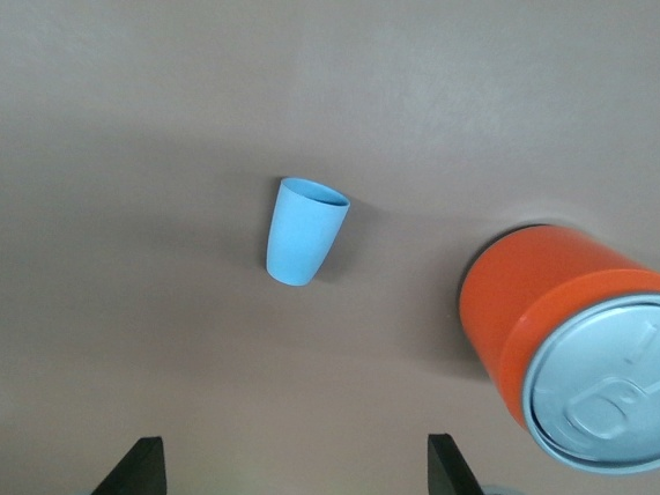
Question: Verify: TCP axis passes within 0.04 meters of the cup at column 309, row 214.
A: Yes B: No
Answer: B

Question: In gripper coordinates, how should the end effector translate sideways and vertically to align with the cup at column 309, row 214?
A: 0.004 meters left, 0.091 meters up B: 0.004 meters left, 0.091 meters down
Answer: A

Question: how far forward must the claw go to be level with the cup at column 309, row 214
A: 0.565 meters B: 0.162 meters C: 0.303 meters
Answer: C

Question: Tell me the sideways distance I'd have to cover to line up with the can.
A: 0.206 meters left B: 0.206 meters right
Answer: B

